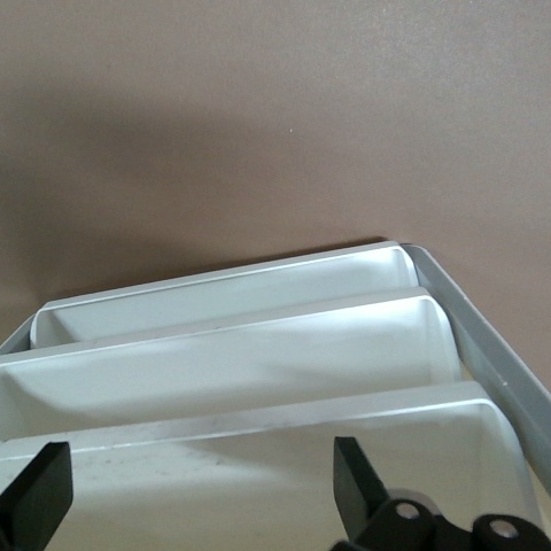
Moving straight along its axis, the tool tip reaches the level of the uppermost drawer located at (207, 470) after 0.012 m.
